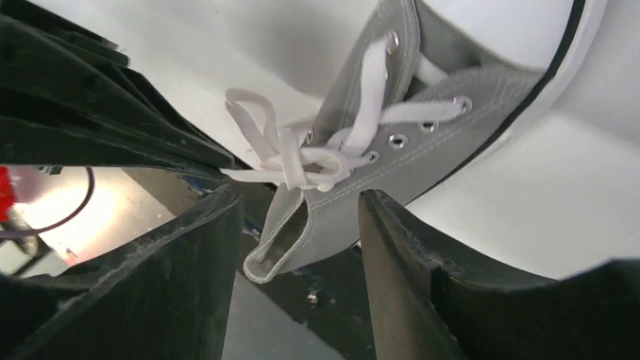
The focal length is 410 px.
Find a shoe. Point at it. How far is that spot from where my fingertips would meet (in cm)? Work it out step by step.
Where the fingertips would meet: at (299, 193), depth ≈ 14.9 cm
Shoe: at (472, 45), depth ≈ 15.9 cm
Ahead = object depth − fingertip depth = 15.9 − 14.9 = 1.0 cm
Right of the fingertips ≈ 6.7 cm
Down from the fingertips ≈ -5.6 cm
Distance = √(ahead² + right² + down²) = √(1.0² + 6.7² + (-5.6)²) = 8.8 cm
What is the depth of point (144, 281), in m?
0.066
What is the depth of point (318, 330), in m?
0.379
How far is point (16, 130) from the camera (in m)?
0.153
